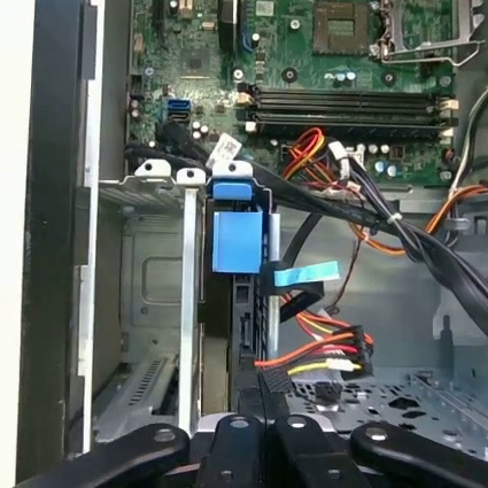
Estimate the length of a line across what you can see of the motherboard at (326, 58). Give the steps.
Physical span ~ 23.9 cm
Opposite edges: (130, 54), (450, 61)
Span in the image = sqrt((450 - 130)**2 + (61 - 54)**2) = 320 px
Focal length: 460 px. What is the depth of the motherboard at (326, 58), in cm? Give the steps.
Depth = focal length * physical span / span in the image = 460 * 23.9 / 320 = 34.4 cm
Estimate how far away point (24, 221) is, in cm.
17.9
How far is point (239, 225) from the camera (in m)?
0.197
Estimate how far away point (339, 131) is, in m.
0.321
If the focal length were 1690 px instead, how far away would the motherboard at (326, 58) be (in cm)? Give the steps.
Depth = focal length * physical span / span in the image = 1690 * 23.9 / 320 = 126.2 cm
